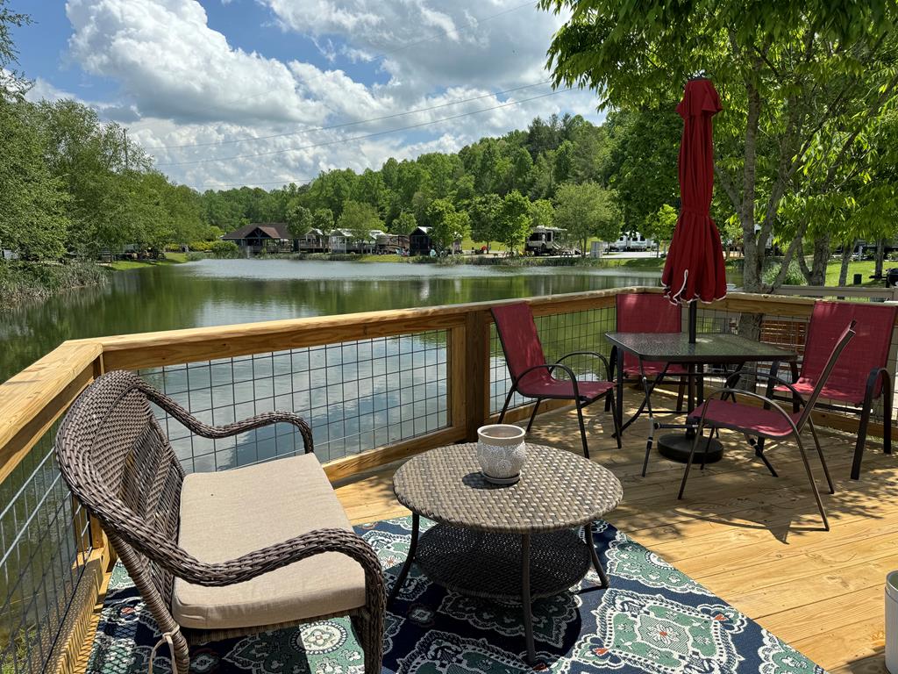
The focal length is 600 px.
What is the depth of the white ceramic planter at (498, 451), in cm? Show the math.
Edge pixels: (502, 424), (502, 485)
Real size ≈ 23.2 cm
Size in pixels = 485 - 424 = 61 px
Depth = focal length * real size / size in pixels = 600 * 23.2 / 61 = 228.2 cm
